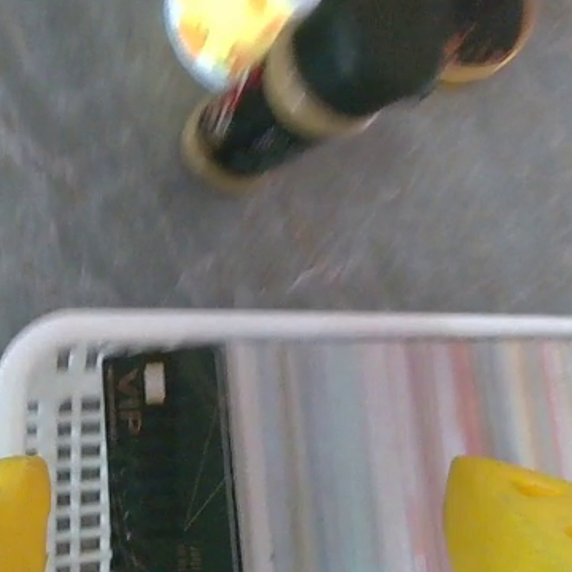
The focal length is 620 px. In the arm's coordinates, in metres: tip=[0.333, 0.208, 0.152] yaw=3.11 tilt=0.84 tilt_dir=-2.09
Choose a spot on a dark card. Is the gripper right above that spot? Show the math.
Dark card: pixel (170, 498)
Going straight down, the gripper lands at: (64, 450)
Offset right in the picture ≈ 0.022 m
Offset up in the picture ≈ -0.012 m
Picture right, in the arm's axes = (cos(yaw), sin(yaw)) = (cos(3.11), sin(3.11)) = (-1.000, 0.032)
Picture up, in the arm's axes = (-sin(yaw), cos(yaw)) = (-0.032, -1.000)
Move = offset right · picture right + offset up · picture up = 0.022 · (-1.000, 0.032) + (-0.012) · (-0.032, -1.000) = (-0.022, 0.013) m
Target = tip + move = (0.333, 0.208) + (-0.022, 0.013) = (0.311, 0.221) m
Length of the move = √((-0.022)² + 0.013²) = 0.026 m
Lined up (within 0.02 m)? 0.026 ≥ 0.02, so no
